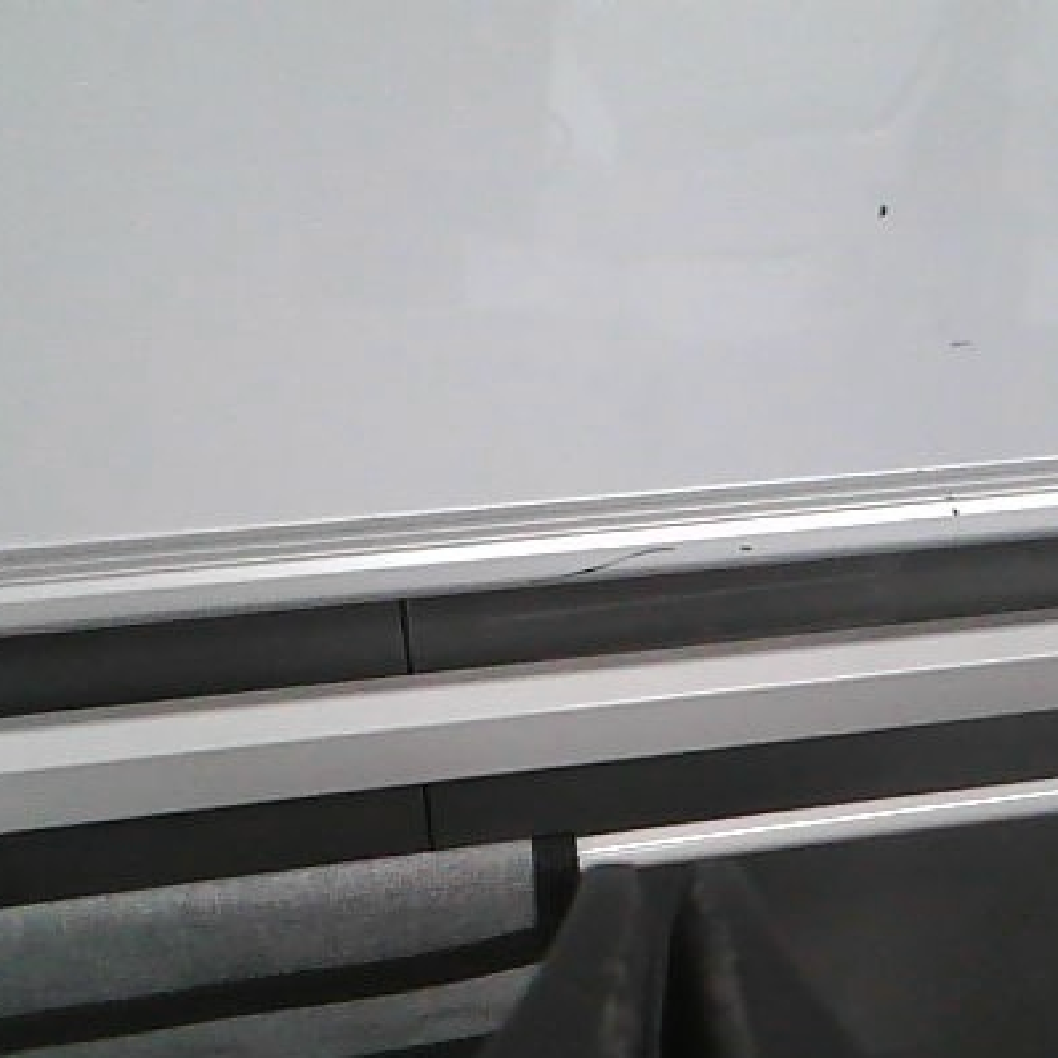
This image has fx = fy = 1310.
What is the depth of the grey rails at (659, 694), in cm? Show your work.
True size ≈ 2.3 cm
Opposite edges: (656, 655), (666, 753)
Apparent size = √((666 - 656)² + (753 - 655)²) = 99 px
Distance from the camera = focal length × true size / apparent size = 1310 × 2.3 / 99 = 30.4 cm
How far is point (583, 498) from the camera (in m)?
0.271
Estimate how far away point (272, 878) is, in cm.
31.1
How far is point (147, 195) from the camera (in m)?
0.218
